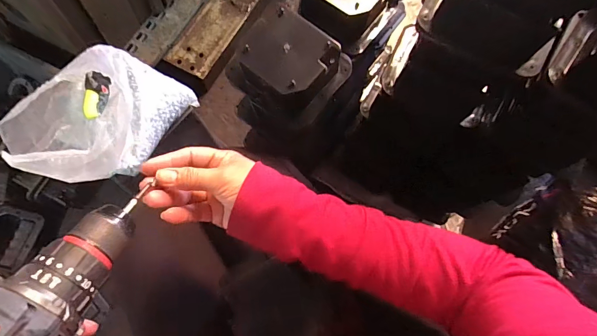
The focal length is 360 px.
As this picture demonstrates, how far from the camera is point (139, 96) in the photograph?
0.624 meters

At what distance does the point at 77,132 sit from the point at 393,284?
545 mm

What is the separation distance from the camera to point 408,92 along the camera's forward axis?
2.205 ft

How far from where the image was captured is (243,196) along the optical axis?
0.313m

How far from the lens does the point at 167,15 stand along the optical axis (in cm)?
98.8

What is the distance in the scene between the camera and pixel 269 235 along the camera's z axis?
32.4 cm

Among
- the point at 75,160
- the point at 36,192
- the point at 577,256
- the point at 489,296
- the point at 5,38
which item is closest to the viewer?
the point at 489,296

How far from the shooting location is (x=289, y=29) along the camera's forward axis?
47.6 cm

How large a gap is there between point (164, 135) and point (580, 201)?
81.7 centimetres

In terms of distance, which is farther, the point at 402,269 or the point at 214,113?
the point at 214,113

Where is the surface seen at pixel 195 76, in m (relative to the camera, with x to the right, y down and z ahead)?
(-0.275, -0.244, 0.954)

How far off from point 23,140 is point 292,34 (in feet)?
1.464

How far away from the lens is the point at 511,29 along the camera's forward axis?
399 mm

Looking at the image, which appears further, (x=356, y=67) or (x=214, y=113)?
(x=214, y=113)

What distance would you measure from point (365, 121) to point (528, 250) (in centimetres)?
40.5

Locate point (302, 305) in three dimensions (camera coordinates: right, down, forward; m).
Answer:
(0.004, 0.160, 0.413)

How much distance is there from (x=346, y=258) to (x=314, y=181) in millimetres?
601

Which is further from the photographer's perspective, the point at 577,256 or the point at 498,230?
the point at 498,230

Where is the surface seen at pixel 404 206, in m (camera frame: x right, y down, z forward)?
(0.250, 0.092, 0.848)

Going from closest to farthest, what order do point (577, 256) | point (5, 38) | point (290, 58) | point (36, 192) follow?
point (290, 58)
point (577, 256)
point (36, 192)
point (5, 38)

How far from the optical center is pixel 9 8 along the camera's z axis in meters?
0.788

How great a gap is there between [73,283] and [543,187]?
3.162 feet

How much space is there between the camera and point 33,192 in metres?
0.735
